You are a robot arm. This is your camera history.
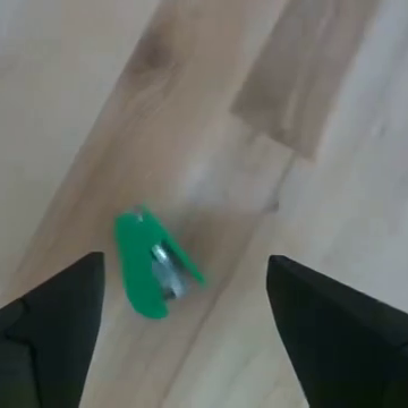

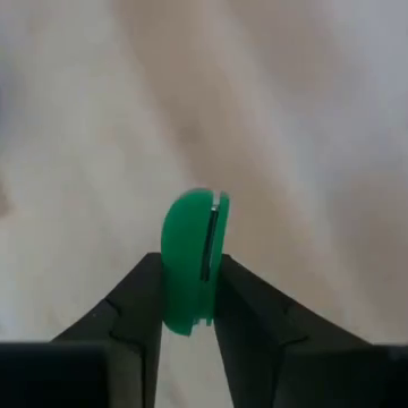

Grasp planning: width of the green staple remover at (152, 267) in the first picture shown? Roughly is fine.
25 millimeters

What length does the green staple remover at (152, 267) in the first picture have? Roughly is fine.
37 millimeters

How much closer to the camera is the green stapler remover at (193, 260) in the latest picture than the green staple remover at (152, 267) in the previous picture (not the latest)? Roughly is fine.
42 millimeters

